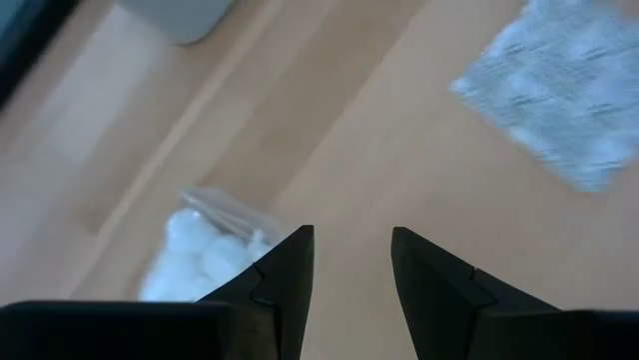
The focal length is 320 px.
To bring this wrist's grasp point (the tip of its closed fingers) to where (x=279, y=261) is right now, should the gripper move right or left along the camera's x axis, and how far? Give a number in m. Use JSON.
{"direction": "left", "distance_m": 0.020}

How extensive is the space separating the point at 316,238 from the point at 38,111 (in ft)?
0.822

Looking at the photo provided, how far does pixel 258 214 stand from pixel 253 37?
0.121 meters

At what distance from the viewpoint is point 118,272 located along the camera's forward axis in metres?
0.219

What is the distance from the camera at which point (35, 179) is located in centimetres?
24.7

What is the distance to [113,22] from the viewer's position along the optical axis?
9.94 inches

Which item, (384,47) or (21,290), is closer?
(384,47)

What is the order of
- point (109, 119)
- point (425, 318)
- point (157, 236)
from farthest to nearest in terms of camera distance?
point (109, 119) → point (157, 236) → point (425, 318)

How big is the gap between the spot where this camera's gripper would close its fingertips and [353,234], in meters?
0.078

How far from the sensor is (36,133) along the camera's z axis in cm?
25.4

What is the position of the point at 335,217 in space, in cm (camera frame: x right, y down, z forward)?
(0.8, 2.0, 19.1)

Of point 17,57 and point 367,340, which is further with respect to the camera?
point 17,57

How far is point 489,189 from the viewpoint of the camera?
174mm

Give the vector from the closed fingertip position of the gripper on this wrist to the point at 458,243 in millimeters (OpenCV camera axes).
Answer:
(63, 13, 64)

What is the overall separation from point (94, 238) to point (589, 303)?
0.302 metres

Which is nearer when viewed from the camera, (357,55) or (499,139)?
(499,139)

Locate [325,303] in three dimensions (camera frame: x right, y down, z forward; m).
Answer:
(0.002, 0.069, 0.185)

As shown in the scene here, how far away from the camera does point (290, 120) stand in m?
0.206

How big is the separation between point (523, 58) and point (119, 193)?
273 mm

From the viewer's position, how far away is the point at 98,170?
0.235 meters

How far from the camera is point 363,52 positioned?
20.1 cm

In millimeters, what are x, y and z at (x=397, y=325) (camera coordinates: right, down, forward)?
(41, 77, 175)

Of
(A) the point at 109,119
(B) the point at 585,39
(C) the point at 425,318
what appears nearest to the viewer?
(C) the point at 425,318

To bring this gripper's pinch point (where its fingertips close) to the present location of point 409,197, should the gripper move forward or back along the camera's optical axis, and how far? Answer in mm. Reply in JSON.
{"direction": "forward", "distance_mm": 73}

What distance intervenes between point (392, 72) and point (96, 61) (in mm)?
228

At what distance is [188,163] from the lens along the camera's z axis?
0.717ft

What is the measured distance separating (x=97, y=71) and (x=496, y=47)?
28.3 centimetres
